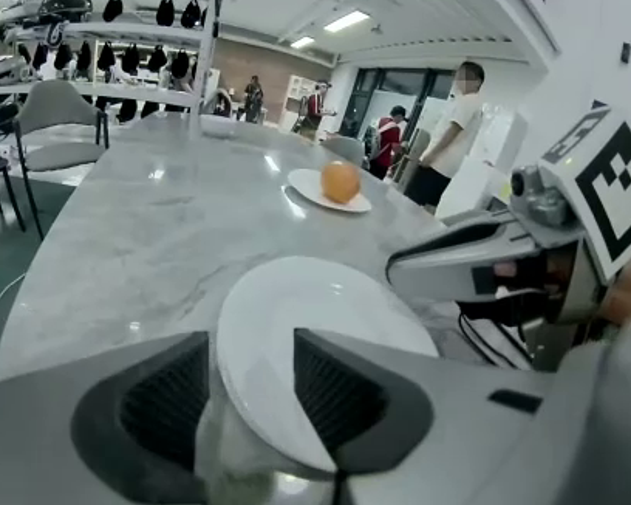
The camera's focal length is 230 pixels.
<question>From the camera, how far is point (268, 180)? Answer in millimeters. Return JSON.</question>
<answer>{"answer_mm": 386}</answer>
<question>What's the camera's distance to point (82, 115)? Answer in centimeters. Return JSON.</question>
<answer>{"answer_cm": 74.5}</answer>
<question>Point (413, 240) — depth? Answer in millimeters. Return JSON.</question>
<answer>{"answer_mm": 388}</answer>
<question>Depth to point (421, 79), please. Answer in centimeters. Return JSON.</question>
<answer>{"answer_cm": 379.4}</answer>
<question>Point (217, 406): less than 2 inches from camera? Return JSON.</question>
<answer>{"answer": false}</answer>
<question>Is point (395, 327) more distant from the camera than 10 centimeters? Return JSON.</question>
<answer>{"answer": true}</answer>
